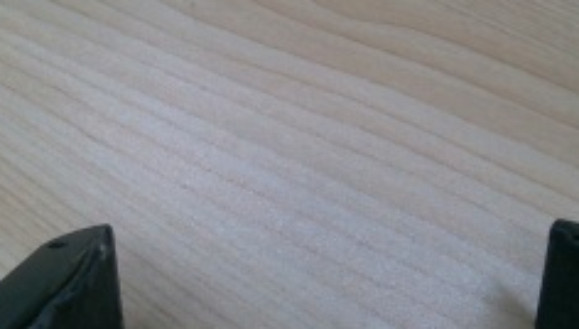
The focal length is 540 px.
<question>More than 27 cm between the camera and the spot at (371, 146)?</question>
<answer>No</answer>
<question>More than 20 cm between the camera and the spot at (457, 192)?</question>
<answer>No</answer>
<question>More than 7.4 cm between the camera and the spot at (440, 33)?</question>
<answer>Yes</answer>
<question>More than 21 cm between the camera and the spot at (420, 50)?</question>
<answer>No</answer>
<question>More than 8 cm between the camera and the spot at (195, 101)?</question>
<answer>Yes</answer>
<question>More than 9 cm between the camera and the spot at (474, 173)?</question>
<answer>Yes</answer>
